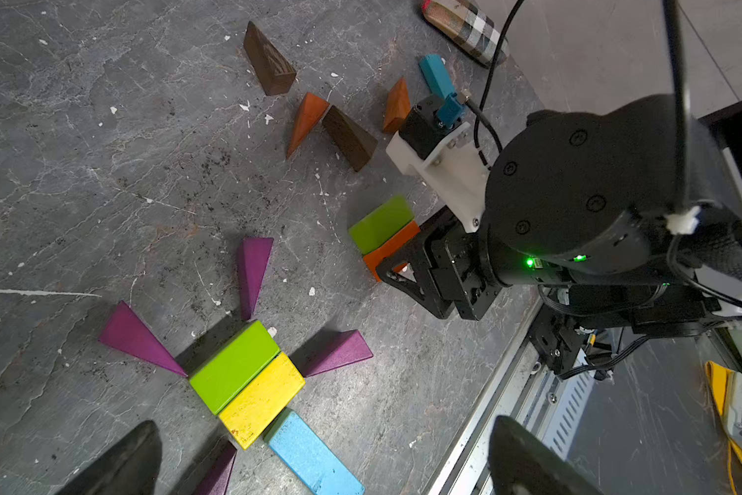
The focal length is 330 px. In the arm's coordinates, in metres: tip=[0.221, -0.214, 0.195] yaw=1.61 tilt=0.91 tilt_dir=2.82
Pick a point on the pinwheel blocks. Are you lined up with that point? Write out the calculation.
Pinwheel blocks: pixel (247, 381)
Where the gripper would land if lowered straight down: (234, 410)
Offset right in the picture ≈ 0.007 m
Offset up in the picture ≈ 0.017 m
Picture right, in the arm's axes = (cos(yaw), sin(yaw)) = (cos(1.61), sin(1.61)) = (-0.039, 0.999)
Picture up, in the arm's axes = (-sin(yaw), cos(yaw)) = (-0.999, -0.039)
Move = offset right · picture right + offset up · picture up = 0.007 · (-0.039, 0.999) + 0.017 · (-0.999, -0.039) = (-0.017, 0.006) m
Goal = tip + move = (0.221, -0.214) + (-0.017, 0.006) = (0.204, -0.208) m
Distance to move = √((-0.017)² + 0.006²) = 0.018 m
Lined up (within 0.02 m)? 0.018 < 0.02, so yes
